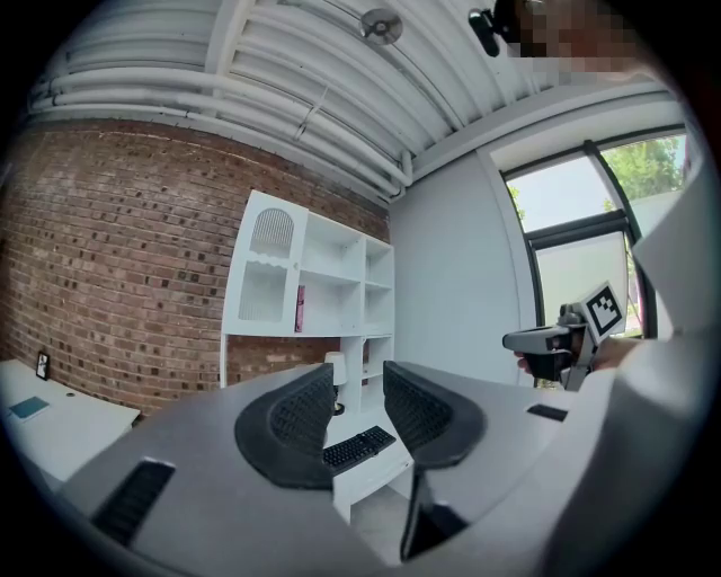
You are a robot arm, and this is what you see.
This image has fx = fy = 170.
How do the spot at pixel (512, 343) and the spot at pixel (427, 172) compare, which is closer to the camera? the spot at pixel (512, 343)
Determine whether the spot at pixel (265, 255) is positioned farther from the camera than the spot at pixel (423, 145). no
Find the depth of the spot at pixel (300, 149). [inches] around 40.5 inches
I'm wondering how far the spot at pixel (265, 255) is from the spot at pixel (427, 172). [inches] around 62.6 inches
Work out how far the spot at pixel (300, 149) is from the spot at pixel (270, 338). [inches] around 52.8 inches
Estimate the distance between the camera and the spot at pixel (270, 338). [inches] around 36.3 inches
Find the real distance, not the image one, between the spot at pixel (423, 145) and the spot at pixel (512, 343). [inches] around 73.1 inches
